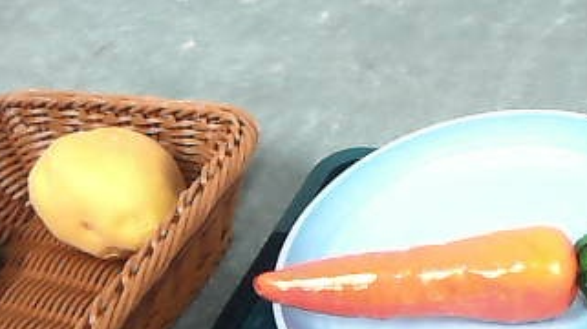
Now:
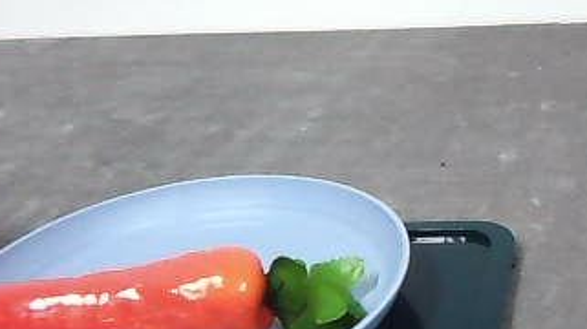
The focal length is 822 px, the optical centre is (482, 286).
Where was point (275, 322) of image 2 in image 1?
[579, 295]
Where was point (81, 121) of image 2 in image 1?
[335, 8]
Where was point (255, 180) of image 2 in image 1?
[538, 118]
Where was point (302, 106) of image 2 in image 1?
out of view
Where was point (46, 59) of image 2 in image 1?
out of view
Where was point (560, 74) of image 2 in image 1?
out of view
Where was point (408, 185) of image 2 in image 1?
out of view
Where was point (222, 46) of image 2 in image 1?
out of view
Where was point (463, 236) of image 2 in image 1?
out of view
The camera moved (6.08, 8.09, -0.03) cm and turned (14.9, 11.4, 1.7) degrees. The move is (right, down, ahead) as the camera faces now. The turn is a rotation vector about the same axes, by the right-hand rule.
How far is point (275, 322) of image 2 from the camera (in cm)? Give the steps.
Same point in image 1: (579, 295)
Lens distortion: small
Corrected for the turn = (579, 295) rotated by (-14.9, -11.4, -1.7) degrees = (418, 514)
Parallax in y = 514 - 322 = 192 px
Pixels from centre = 514 - 286 = 228 px
Depth = (focal length · move down - pixels from centre · move ahead) / parallax = (822 · 8.09 - 228 · (-0.03)) / 192 = (6649.98 - (-6.84)) / 192 = 6656.82 / 192 = 34.7 cm
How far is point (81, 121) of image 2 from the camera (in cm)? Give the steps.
Same point in image 1: (335, 8)
Lens distortion: small
Corrected for the turn = (335, 8) rotated by (-14.9, -11.4, -1.7) degrees = (164, 230)
Parallax in y = 230 - 121 = 109 px
Pixels from centre = 230 - 286 = -56 px
Depth = (focal length · move down - pixels from centre · move ahead) / parallax = (822 · 8.09 - (-56) · (-0.03)) / 109 = (6649.98 - 1.68) / 109 = 6648.3 / 109 = 61.0 cm
